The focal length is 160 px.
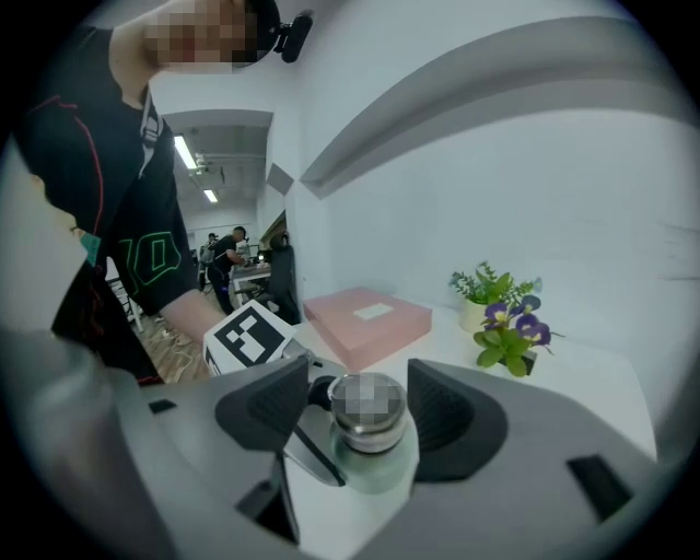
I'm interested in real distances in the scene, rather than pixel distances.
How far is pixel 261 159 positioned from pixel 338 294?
3387 millimetres

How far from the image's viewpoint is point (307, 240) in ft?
3.93

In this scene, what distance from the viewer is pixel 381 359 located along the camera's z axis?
0.32 m

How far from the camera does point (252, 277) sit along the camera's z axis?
179.6 centimetres

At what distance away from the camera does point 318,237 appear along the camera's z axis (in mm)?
1222

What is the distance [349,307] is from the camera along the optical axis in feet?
1.45

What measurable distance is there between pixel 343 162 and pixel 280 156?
501mm

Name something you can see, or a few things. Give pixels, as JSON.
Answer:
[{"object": "lid", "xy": [369, 407]}]

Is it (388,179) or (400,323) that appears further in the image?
(388,179)

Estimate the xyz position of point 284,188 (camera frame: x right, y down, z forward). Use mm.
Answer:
(-574, -732, 1206)

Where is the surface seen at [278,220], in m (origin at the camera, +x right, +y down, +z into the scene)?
(-1.087, -0.813, 2.164)

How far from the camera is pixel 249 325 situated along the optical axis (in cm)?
14.3

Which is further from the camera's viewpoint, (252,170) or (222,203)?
(222,203)

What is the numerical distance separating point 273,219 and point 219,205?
2852 mm

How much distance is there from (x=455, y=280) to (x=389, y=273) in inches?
13.55

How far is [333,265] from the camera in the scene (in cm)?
119.3

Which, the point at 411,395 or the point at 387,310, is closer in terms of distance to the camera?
the point at 411,395

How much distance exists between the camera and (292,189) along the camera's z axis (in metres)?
1.12
